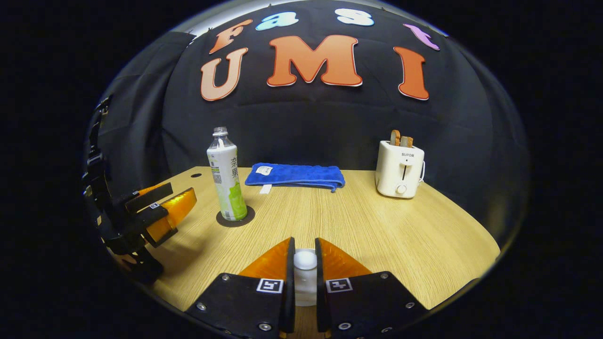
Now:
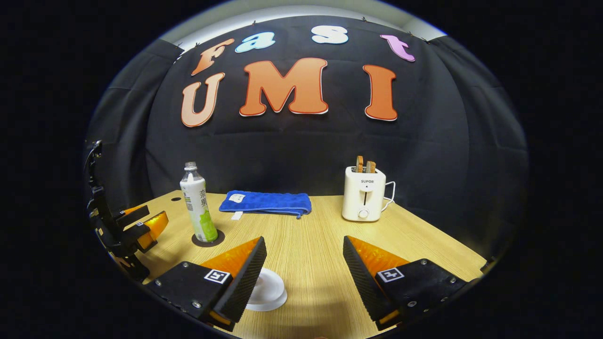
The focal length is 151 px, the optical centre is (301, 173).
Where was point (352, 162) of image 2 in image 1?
[385, 136]
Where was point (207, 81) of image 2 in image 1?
[228, 56]
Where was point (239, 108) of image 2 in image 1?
[267, 79]
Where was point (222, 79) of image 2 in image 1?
[245, 54]
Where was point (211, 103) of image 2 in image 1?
[234, 76]
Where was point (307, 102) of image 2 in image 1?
[341, 75]
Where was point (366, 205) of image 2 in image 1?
[405, 181]
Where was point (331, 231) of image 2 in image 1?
[370, 207]
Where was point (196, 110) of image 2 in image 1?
[217, 84]
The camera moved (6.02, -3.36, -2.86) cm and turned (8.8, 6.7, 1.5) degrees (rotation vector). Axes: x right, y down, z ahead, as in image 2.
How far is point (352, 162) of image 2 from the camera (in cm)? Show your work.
Same point in image 1: (385, 136)
Lens distortion: too large to triangulate
Depth ≈ 65.4 cm
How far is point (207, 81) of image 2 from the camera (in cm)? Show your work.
Same point in image 1: (228, 56)
Lens distortion: too large to triangulate
Depth ≈ 53.8 cm
